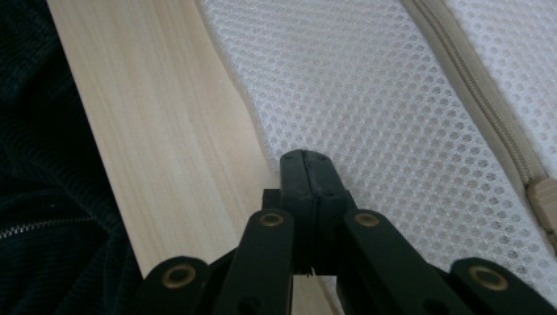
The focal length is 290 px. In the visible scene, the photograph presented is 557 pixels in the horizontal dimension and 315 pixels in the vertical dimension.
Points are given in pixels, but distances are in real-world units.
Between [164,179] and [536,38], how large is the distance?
0.159 m

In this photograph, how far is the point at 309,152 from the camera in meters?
0.097

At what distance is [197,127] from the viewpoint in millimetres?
125

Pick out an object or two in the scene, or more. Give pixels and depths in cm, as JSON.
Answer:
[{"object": "beige zipper", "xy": [474, 79], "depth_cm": 10.9}]

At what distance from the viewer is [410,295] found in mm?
43

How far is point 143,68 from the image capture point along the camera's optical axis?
132mm

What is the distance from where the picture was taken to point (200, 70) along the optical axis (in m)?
0.128

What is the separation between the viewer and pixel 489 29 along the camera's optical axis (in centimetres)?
11.2

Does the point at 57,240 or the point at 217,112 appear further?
the point at 57,240

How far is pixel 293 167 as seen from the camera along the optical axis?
8.5cm

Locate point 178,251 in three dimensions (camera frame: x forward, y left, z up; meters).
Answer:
(0.120, 0.042, -0.040)

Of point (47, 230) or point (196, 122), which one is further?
point (47, 230)

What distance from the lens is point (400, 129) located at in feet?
0.365

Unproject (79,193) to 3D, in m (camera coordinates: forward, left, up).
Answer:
(0.153, 0.107, -0.020)

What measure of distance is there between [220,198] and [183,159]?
0.024 meters

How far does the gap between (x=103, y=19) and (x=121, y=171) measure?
7.6 centimetres

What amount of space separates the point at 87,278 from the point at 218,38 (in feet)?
0.498

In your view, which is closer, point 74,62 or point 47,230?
point 74,62
